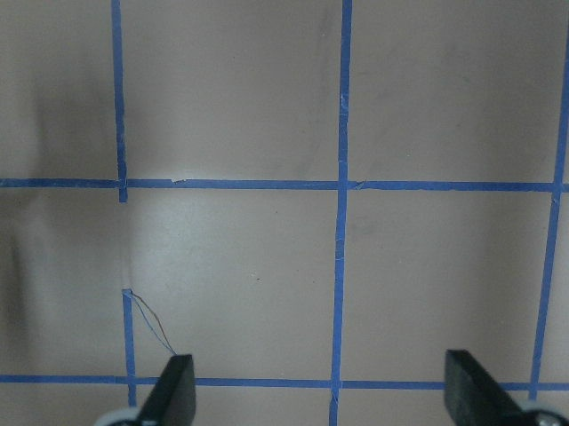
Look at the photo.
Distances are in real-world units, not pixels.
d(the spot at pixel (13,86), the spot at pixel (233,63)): 24 centimetres
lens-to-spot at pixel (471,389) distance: 12 centimetres
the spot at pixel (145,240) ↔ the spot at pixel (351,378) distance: 29 centimetres
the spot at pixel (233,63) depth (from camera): 44 centimetres
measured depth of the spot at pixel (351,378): 50 centimetres
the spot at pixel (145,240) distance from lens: 47 centimetres
